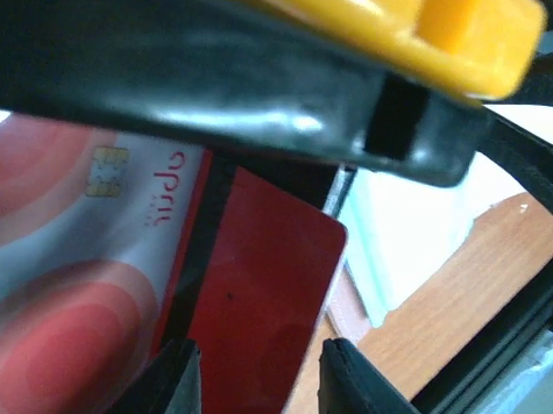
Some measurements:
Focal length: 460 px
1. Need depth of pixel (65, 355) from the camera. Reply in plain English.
The estimated depth of pixel (65, 355) from the camera is 4.0 inches.
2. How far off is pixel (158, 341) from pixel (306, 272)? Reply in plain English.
As the crow flies, pixel (306, 272) to pixel (158, 341) is 2.0 inches.
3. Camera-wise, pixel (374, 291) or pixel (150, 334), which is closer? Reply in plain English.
Of pixel (374, 291) and pixel (150, 334), the lower depth value goes to pixel (150, 334).
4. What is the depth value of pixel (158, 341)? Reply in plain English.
The distance from the camera to pixel (158, 341) is 4.6 inches.
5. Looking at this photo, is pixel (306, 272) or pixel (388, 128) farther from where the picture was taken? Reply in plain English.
Of pixel (306, 272) and pixel (388, 128), the camera is farther from pixel (306, 272).
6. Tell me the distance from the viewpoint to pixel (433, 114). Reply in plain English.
Pixel (433, 114) lies at roughly 1.7 inches from the camera.
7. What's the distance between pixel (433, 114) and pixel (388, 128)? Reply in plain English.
A straight line from pixel (433, 114) to pixel (388, 128) would be 0.2 inches long.
